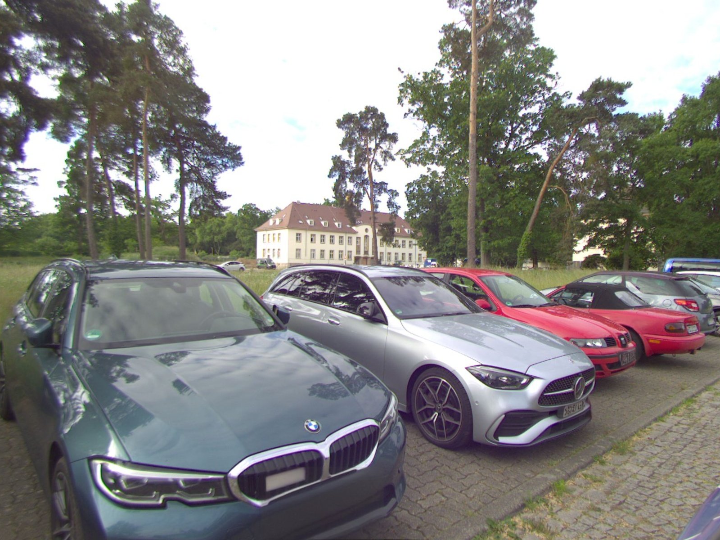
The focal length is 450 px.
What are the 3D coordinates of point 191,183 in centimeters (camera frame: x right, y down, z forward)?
(-1771, -884, 4770)

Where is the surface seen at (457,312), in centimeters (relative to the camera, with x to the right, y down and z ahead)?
(106, 44, 481)

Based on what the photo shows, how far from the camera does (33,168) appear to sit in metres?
43.2

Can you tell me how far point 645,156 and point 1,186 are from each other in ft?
335

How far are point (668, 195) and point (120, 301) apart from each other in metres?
71.6

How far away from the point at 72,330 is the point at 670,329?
24.8 feet

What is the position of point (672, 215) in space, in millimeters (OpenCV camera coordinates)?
(37523, -6231, 52345)

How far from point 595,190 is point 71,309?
49886mm

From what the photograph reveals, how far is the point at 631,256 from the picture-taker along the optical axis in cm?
5362

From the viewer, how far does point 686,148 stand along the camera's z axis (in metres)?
57.5

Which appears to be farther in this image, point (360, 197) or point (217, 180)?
point (360, 197)

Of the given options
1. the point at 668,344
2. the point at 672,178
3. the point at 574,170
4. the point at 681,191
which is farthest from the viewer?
the point at 681,191

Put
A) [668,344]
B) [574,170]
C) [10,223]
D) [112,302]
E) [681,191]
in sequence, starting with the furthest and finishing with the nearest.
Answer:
[10,223] → [681,191] → [574,170] → [668,344] → [112,302]

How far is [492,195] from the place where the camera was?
154ft

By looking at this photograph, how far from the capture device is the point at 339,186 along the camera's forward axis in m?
59.2

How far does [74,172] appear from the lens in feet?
148

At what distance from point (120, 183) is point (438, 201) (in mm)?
50361

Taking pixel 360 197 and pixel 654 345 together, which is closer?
pixel 654 345

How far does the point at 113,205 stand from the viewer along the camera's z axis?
4543 centimetres

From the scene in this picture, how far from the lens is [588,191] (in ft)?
144

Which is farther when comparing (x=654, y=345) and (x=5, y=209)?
(x=5, y=209)

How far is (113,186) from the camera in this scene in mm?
46834

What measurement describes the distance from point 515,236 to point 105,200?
45065 millimetres
